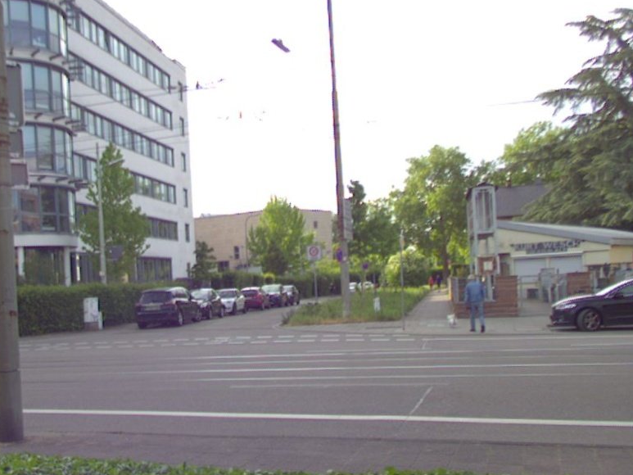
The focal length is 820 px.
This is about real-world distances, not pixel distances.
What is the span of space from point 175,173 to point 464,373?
5823 cm

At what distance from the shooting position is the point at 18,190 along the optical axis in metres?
9.34

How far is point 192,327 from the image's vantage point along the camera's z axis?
3462 centimetres

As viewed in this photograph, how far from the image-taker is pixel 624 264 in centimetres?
4032

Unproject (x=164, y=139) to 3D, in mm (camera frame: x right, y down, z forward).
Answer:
(-12801, -7976, 68062)

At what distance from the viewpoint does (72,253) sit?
48769mm

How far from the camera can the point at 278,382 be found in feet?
47.2

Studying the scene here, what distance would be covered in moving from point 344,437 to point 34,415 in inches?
191

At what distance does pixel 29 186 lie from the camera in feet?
31.5

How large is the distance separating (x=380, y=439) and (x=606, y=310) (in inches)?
670

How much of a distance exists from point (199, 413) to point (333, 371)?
490 centimetres

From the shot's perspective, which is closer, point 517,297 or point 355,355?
point 355,355

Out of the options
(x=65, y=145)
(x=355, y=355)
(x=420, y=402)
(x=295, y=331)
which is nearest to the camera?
(x=420, y=402)

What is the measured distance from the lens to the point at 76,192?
44.2 metres

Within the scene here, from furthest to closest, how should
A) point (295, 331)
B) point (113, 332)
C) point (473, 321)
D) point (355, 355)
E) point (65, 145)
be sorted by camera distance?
point (65, 145) → point (113, 332) → point (295, 331) → point (473, 321) → point (355, 355)

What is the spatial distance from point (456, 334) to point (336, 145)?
914 cm

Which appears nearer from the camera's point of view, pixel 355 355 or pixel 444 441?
pixel 444 441

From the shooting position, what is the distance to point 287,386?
45.4 ft

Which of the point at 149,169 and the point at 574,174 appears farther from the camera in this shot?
the point at 574,174

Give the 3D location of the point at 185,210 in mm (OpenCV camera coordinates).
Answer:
(-11804, -2343, 72704)

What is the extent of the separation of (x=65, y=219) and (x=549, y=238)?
25005 mm

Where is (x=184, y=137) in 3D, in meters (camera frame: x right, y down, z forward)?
(-12.05, -8.85, 74.10)

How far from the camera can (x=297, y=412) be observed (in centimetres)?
1124
